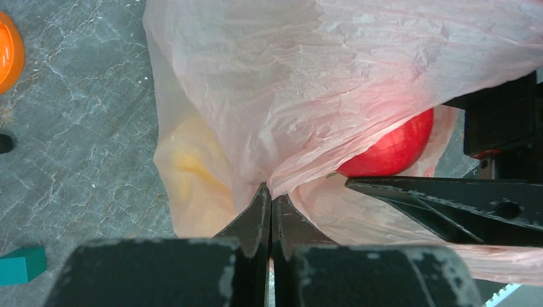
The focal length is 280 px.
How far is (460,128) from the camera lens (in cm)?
32.7

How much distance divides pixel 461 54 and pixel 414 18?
2.7 centimetres

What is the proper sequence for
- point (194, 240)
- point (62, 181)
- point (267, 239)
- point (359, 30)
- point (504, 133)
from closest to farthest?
1. point (194, 240)
2. point (267, 239)
3. point (359, 30)
4. point (504, 133)
5. point (62, 181)

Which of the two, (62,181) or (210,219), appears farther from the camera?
(62,181)

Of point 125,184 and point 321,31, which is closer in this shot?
point 321,31

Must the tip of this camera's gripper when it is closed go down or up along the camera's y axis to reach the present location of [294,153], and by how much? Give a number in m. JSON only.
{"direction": "up", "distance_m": 0.019}

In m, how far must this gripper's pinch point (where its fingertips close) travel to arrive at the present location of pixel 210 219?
0.126

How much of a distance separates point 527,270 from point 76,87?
367 mm

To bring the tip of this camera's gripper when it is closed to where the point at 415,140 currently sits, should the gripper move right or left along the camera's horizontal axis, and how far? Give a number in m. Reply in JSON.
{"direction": "right", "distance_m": 0.076}

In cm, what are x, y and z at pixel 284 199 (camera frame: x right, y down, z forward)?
(0.4, 1.9, 11.7)

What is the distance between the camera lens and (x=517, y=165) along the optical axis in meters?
0.170

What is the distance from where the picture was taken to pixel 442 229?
17.2 cm

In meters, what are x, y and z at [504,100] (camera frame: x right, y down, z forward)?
(0.144, -0.034, 0.173)

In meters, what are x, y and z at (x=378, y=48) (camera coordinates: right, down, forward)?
(0.047, -0.048, 0.125)

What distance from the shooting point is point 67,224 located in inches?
10.95

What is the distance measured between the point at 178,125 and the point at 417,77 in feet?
0.716

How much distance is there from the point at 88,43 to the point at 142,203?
168 millimetres

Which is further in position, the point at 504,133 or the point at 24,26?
the point at 24,26

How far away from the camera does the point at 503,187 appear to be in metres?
0.124

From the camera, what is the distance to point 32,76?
26.7 centimetres

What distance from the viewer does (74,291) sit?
30mm

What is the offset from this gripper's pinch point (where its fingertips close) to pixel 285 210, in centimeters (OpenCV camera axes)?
(0.6, 0.3, -4.5)

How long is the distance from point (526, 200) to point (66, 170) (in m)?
0.354

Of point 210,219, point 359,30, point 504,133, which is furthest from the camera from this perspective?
point 210,219

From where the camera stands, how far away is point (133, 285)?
3.0 cm

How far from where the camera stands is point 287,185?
0.125m
